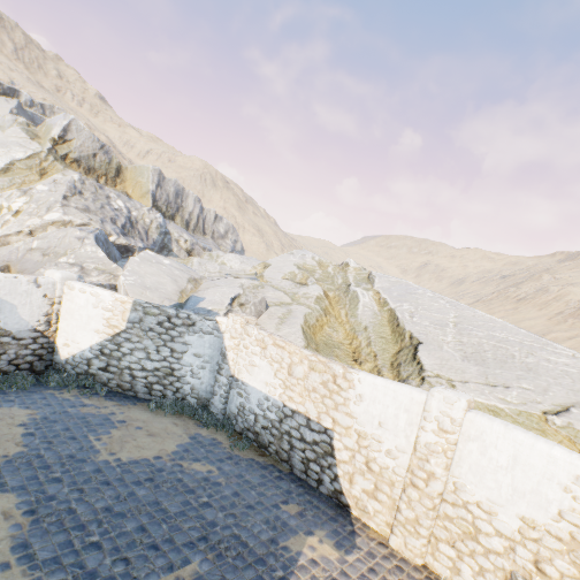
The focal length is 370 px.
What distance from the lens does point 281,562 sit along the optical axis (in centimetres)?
582

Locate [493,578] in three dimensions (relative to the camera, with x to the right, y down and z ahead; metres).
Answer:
(3.39, 4.81, 5.53)

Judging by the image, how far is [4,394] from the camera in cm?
1004

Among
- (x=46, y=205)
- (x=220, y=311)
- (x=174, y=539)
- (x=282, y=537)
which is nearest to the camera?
(x=174, y=539)

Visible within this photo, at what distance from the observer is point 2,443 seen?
25.6ft

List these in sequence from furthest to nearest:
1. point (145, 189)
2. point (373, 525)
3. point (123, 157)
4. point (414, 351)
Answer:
point (123, 157) → point (145, 189) → point (414, 351) → point (373, 525)

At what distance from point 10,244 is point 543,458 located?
21.7 m

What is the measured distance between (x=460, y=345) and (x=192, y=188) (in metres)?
75.1

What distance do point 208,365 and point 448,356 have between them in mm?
7200

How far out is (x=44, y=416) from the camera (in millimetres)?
9278

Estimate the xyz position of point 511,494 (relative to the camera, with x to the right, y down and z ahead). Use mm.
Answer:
(3648, 3364, 5557)

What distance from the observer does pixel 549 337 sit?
4871 cm

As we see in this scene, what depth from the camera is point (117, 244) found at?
22080mm

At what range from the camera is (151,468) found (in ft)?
25.7

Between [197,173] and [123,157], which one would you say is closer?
[123,157]

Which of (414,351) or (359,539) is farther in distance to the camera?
(414,351)

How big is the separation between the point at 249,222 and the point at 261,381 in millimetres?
70531

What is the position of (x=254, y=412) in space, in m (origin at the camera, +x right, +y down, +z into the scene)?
(-0.95, 3.40, 9.97)

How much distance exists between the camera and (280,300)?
52.6 feet

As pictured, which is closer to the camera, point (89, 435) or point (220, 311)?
point (89, 435)

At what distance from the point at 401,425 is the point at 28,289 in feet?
35.3

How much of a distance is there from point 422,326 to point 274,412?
20.0 ft

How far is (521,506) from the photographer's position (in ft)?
17.8
